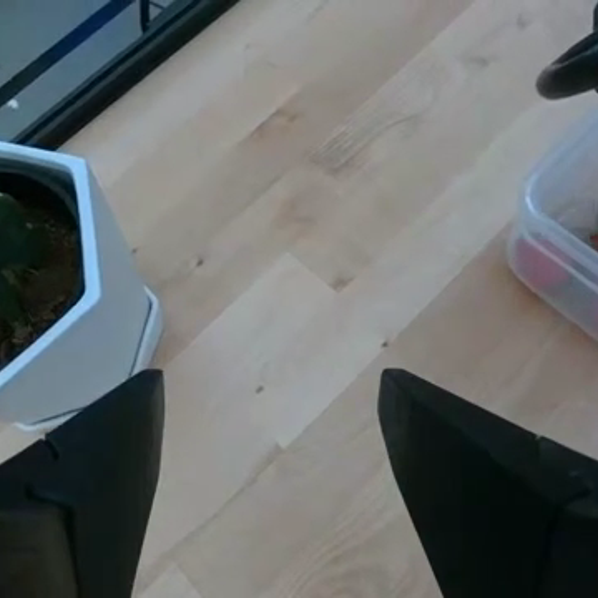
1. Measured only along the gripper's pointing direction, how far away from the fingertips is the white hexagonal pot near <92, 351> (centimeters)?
~14.6 cm
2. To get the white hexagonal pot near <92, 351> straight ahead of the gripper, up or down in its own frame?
down
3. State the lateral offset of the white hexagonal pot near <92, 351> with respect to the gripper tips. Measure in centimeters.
7.8 cm left
